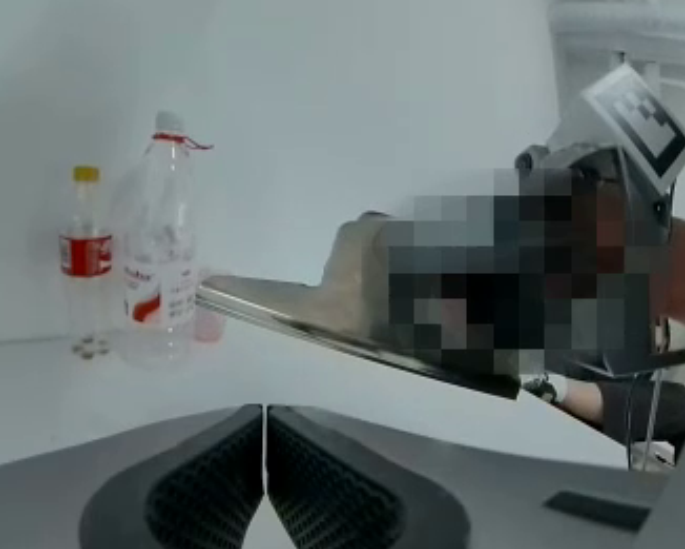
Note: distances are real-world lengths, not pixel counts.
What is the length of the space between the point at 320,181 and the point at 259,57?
0.739 ft

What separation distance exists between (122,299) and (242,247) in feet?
0.65

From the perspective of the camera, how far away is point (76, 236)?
260mm

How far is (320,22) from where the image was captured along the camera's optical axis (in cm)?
41.1

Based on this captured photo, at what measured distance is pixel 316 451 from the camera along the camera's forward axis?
0.271ft

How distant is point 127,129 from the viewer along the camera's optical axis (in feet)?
0.93

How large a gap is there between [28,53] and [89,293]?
280 millimetres

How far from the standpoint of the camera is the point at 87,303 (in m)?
0.29

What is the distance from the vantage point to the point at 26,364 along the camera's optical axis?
0.21 m

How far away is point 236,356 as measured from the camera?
363 millimetres

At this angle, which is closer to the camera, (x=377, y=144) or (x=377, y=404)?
(x=377, y=404)

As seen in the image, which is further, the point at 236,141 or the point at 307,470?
the point at 236,141

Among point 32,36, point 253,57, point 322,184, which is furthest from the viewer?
point 322,184

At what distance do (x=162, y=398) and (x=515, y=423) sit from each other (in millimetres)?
420

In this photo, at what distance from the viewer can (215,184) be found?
0.39 metres

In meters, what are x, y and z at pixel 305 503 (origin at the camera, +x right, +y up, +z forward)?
(-0.008, -0.069, 0.085)

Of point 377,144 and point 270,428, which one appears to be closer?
point 270,428

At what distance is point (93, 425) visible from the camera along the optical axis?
0.20 meters

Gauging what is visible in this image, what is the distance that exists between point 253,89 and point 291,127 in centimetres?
8.6

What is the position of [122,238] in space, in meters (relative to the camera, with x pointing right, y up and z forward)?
(-0.241, 0.038, 0.294)

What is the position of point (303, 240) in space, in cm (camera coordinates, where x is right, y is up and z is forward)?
(-6.7, 5.9, 55.5)

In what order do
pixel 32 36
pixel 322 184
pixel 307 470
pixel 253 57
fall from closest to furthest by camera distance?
1. pixel 307 470
2. pixel 32 36
3. pixel 253 57
4. pixel 322 184

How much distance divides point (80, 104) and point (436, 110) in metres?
0.71
